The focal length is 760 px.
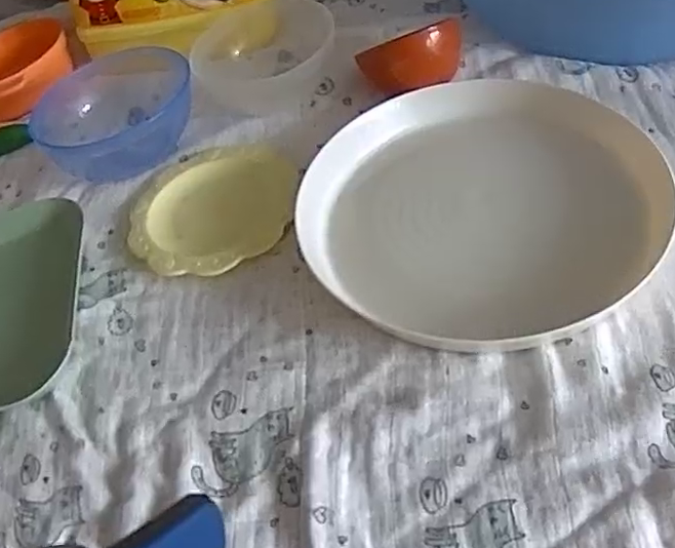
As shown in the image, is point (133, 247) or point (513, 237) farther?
point (133, 247)

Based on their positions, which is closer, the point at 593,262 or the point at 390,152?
the point at 593,262

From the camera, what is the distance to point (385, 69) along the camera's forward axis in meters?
0.434

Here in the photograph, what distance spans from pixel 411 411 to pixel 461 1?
0.334m

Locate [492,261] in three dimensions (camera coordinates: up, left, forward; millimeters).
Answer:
(6, -74, 359)

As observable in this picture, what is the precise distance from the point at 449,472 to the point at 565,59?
28.9 centimetres

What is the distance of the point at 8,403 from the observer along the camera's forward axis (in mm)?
342

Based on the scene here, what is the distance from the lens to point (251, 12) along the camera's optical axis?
0.491 meters

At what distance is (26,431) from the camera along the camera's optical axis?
0.337m

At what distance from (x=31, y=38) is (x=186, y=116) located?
224 millimetres

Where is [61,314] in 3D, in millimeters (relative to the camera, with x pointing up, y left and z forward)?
(-19, 144, 376)

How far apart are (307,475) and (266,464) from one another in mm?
20

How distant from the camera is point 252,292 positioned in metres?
0.374

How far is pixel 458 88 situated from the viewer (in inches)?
16.88

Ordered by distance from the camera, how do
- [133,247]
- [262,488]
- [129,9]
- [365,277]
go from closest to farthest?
[262,488] → [365,277] → [133,247] → [129,9]

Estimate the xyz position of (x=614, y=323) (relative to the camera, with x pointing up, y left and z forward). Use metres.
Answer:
(-0.022, -0.123, 0.322)

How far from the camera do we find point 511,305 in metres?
0.340

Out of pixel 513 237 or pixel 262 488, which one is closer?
pixel 262 488

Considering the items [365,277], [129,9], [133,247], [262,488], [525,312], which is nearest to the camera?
[262,488]

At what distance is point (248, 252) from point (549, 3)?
223 millimetres

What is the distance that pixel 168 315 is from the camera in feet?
1.225

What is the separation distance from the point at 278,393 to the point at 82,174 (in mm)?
200

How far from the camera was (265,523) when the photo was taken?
290mm
